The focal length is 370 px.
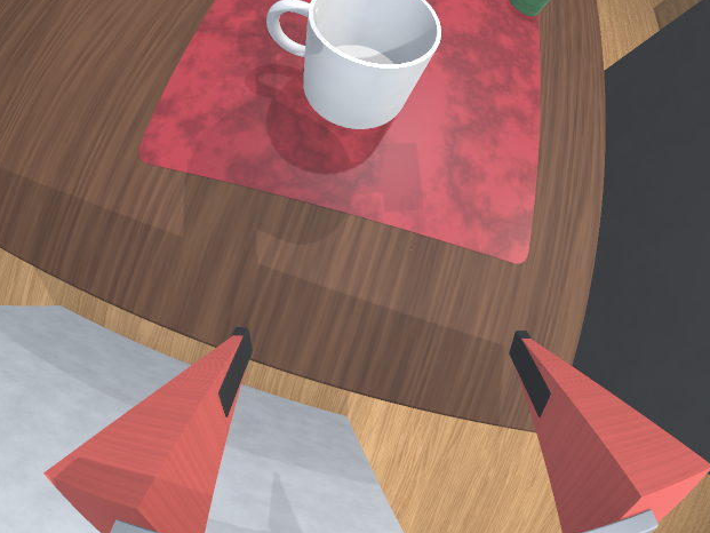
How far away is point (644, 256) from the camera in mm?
450

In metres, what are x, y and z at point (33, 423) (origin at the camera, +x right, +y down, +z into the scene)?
(-0.481, 0.234, 0.361)

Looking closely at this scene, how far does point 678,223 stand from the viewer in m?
0.391

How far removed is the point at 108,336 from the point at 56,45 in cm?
97.0

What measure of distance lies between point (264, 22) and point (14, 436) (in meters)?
0.599

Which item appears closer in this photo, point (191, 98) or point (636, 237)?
point (191, 98)

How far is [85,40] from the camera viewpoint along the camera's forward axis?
255mm

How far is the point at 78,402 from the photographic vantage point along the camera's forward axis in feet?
1.649

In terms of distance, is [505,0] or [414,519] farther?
[414,519]

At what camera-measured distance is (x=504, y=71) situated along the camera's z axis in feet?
1.052

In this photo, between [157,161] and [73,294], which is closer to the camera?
[157,161]

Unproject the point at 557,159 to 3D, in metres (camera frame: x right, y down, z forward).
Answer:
(0.205, -0.108, 0.321)

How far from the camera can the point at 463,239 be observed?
29.3 centimetres

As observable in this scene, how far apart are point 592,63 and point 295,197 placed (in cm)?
41.7

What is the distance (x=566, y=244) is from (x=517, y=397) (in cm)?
15.2

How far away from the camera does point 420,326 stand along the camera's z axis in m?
0.282

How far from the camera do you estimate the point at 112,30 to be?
0.260 meters
